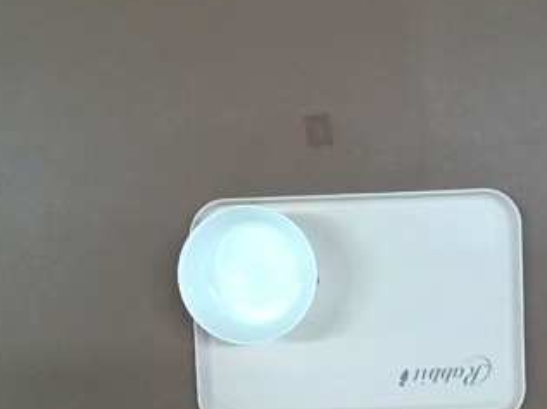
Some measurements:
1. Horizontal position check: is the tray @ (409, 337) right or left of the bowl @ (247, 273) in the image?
right
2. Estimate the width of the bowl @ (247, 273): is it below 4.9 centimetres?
nope
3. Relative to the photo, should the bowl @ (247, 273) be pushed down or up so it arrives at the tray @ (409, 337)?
down
